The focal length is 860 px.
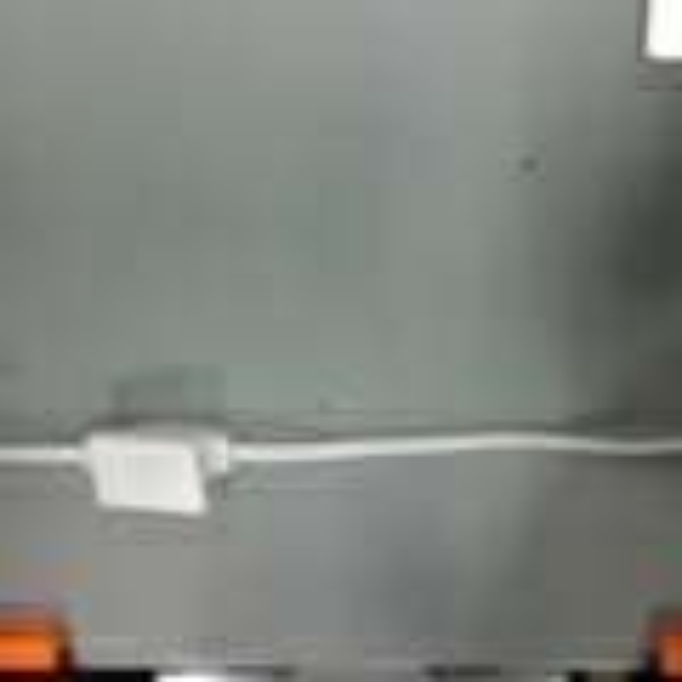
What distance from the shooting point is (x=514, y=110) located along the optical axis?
0.302 metres

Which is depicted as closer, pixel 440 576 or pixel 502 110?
pixel 502 110

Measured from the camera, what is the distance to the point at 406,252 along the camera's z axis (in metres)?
0.322

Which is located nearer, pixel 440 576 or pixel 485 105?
pixel 485 105

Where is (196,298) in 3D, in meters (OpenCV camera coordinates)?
(-0.067, -0.027, 0.332)

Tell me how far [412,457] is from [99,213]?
0.509ft

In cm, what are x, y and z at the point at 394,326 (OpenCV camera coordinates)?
(1.0, -1.6, 33.3)

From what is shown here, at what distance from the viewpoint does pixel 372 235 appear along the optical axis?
32.0 cm

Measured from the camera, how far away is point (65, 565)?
378mm

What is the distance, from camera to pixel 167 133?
12.15 inches

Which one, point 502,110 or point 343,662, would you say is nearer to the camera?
point 502,110

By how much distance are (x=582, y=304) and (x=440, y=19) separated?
0.377ft

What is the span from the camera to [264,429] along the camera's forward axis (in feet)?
1.151

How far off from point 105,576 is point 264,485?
8.5cm

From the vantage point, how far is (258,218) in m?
0.319

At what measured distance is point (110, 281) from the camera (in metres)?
0.330

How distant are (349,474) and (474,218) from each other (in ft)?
0.388

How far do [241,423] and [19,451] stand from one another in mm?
89

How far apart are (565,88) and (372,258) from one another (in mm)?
90

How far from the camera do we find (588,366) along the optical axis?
338 millimetres

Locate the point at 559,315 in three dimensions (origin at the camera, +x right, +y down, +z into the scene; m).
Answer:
(0.073, -0.020, 0.330)
